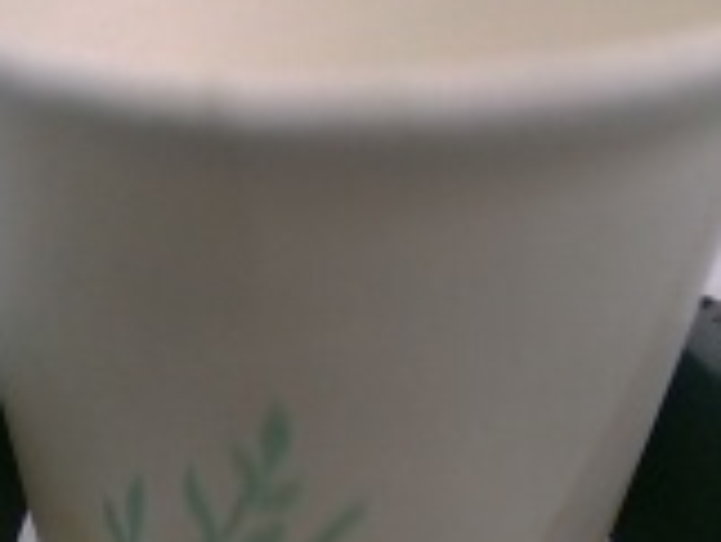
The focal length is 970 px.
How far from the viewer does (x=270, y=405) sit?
62mm

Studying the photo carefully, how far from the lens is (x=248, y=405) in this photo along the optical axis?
0.204 feet

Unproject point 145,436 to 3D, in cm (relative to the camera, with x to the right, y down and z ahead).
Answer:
(-1.5, 1.2, 6.6)

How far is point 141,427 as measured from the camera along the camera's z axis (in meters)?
0.066

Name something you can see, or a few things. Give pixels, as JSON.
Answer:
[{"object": "cup", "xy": [347, 244]}]

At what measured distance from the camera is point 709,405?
0.086 m

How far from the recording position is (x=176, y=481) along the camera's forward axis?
66 millimetres

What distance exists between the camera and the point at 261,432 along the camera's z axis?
0.063 metres

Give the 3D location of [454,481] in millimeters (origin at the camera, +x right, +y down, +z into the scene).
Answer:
(6, 15, 68)

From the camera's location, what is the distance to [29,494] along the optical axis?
8.1 centimetres

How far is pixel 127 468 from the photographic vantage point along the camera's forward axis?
68 millimetres
